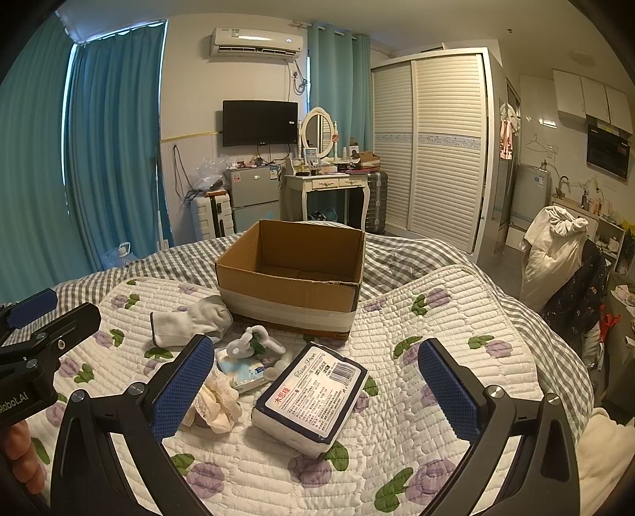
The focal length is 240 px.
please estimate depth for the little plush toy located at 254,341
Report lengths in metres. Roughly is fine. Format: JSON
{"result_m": 0.31}
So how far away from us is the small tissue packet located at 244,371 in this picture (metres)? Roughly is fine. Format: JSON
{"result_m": 0.28}
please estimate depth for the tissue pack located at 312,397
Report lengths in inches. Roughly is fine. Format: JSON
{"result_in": 9}
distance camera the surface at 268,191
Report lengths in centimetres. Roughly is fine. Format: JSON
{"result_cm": 190}
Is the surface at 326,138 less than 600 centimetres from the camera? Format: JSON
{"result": true}
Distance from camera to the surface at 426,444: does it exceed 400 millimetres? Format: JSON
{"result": false}
